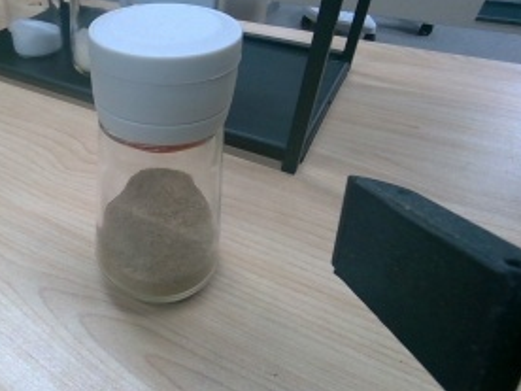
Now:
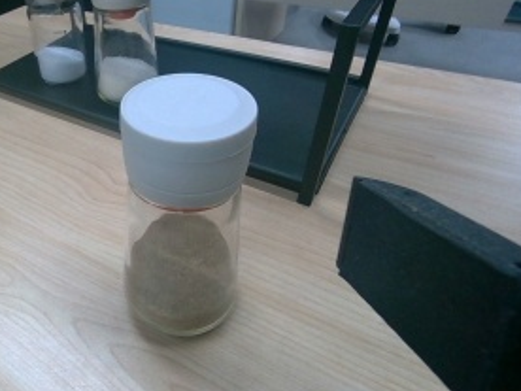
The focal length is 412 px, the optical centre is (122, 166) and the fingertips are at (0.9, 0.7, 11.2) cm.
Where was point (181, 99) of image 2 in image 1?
[159, 21]
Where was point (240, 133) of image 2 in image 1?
[226, 49]
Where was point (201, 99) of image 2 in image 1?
[180, 20]
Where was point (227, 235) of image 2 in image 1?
[209, 186]
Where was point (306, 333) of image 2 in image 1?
[293, 299]
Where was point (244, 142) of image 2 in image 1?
[229, 61]
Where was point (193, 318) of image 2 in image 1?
[171, 281]
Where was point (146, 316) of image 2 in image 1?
[119, 281]
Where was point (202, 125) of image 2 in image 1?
[183, 42]
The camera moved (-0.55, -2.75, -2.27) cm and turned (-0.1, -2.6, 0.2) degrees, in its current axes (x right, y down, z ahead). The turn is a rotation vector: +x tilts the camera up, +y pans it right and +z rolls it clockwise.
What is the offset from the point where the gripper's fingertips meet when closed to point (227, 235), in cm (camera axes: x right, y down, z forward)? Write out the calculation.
In image 1: (209, 186)
Lens distortion: small
Without the rotation = (209, 186) rotated by (0.1, 2.6, -0.2) degrees = (229, 185)
Parallax in y = 185 - 235 = -50 px
Pixels from centre = 185 - 166 = 19 px
Depth = (focal length · move down - pixels from centre · move ahead) / parallax = (412 · (-2.75) - 19 · (-2.27)) / (-50) = (-1133 - (-43.13)) / (-50) = -1089.87 / (-50) = 21.8 cm
Right of the camera = (x - centre x) · depth / focal length = (227 - 122) · 21.8 / 412 = 5.6 cm
Down from the camera = (y - centre y) · depth / focal length = (235 - 166) · 21.8 / 412 = 3.7 cm
From the fingertips = (right, down, depth) - fingertips = (5.6, 3.7, 21.8) - (0.9, 0.7, 11.2) = (4.7, 3.0, 10.6) cm
Is that point where the fingertips would close? no
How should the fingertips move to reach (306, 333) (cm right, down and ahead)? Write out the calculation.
In image 1: (293, 299)
Lens distortion: small
Without the rotation = (293, 299) rotated by (0.1, 2.6, -0.2) degrees = (316, 300)
Parallax in y = 300 - 333 = -33 px
Pixels from centre = 300 - 166 = 134 px
Depth = (focal length · move down - pixels from centre · move ahead) / parallax = (412 · (-2.75) - 134 · (-2.27)) / (-33) = (-1133 - (-304.18)) / (-33) = -828.82 / (-33) = 25.1 cm
Right of the camera ≈ 11.3 cm
Down from the camera ≈ 10.2 cm
From the fingertips = (right, down, depth) - fingertips = (11.3, 10.2, 25.1) - (0.9, 0.7, 11.2) = (10.4, 9.5, 13.9) cm
Is that point where the fingertips would close? no
